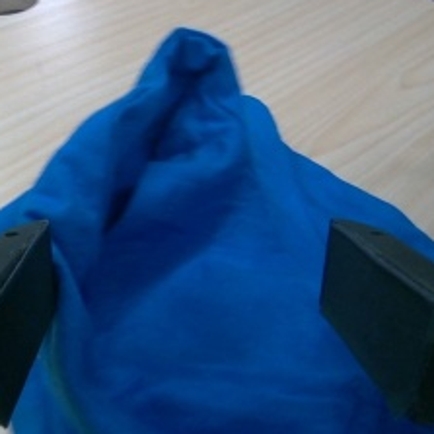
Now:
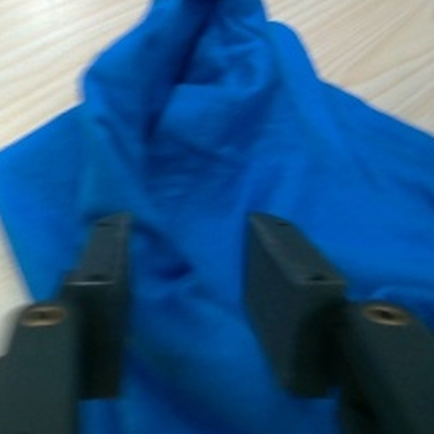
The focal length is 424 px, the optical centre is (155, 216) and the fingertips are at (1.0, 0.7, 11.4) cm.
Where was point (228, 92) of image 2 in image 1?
[197, 165]
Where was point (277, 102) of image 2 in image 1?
[244, 173]
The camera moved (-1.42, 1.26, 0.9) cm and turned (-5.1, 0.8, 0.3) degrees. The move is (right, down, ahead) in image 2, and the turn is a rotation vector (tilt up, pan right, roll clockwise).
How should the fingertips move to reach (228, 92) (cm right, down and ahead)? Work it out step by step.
Match in image 1: (197, 165)
Lens distortion: small
With the camera's turn undone = (197, 165) rotated by (5.1, -0.8, -0.3) degrees = (191, 126)
Shift in x = 191 - 228 = -37 px
Pixels from centre = 191 - 155 = 36 px
Depth = (focal length × move right - pixels from centre × move ahead) / shift = (424 × (-1.42) - 36 × 0.9) / (-37) = (-602.08 - 32.4) / (-37) = -634.48 / (-37) = 17.1 cm
Right of the camera = (x - centre x) × depth / focal length = (228 - 155) × 17.1 / 424 = 2.9 cm
Down from the camera = (y - centre y) × depth / focal length = (92 - 216) × 17.1 / 424 = -5.0 cm
From the fingertips = (right, down, depth) - fingertips = (2.9, -5.0, 17.1) - (1.0, 0.7, 11.4) = (1.9, -5.7, 5.7) cm
Between the fingers? no
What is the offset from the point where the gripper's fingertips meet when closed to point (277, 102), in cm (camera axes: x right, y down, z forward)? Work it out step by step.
Match in image 1: (244, 173)
Lens distortion: small
With the camera's turn undone = (244, 173) rotated by (5.1, -0.8, -0.3) degrees = (239, 134)
Shift in x = 239 - 277 = -38 px
Pixels from centre = 239 - 155 = 84 px
Depth = (focal length × move right - pixels from centre × move ahead) / shift = (424 × (-1.42) - 84 × 0.9) / (-38) = (-602.08 - 75.6) / (-38) = -677.68 / (-38) = 17.8 cm
Right of the camera = (x - centre x) × depth / focal length = (277 - 155) × 17.8 / 424 = 5.1 cm
Down from the camera = (y - centre y) × depth / focal length = (102 - 216) × 17.8 / 424 = -4.8 cm
From the fingertips = (right, down, depth) - fingertips = (5.1, -4.8, 17.8) - (1.0, 0.7, 11.4) = (4.1, -5.5, 6.4) cm
Between the fingers? no
